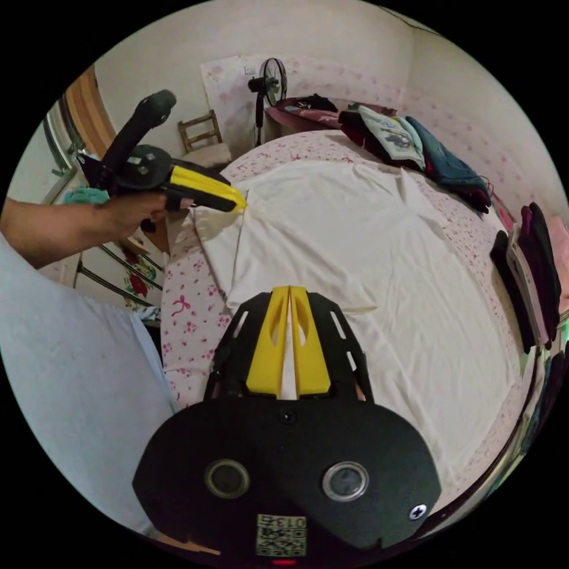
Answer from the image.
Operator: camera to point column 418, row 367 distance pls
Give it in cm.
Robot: 14.8 centimeters.
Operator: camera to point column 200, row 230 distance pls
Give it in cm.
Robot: 21.9 centimeters.
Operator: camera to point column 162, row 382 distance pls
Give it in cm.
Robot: 15.0 centimeters.
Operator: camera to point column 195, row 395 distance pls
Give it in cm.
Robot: 14.6 centimeters.
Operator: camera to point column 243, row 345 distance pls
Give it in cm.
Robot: 7.5 centimeters.
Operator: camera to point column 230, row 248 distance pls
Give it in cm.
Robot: 20.8 centimeters.
